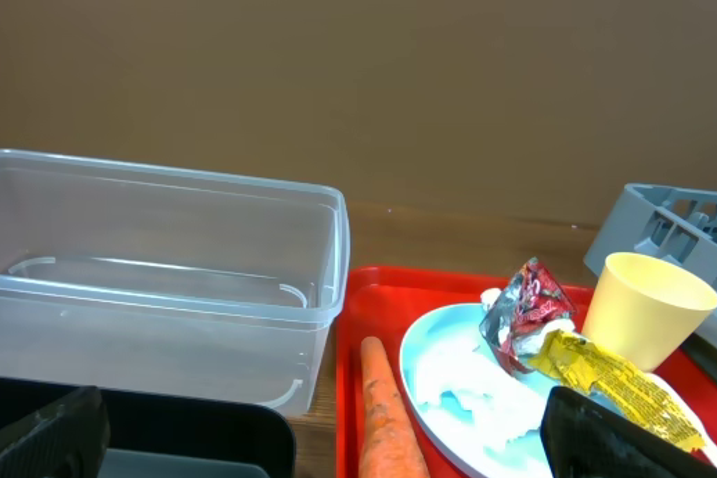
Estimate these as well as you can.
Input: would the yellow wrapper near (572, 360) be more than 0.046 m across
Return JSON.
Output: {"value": false}
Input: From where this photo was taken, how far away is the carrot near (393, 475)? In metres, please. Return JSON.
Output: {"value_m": 0.227}
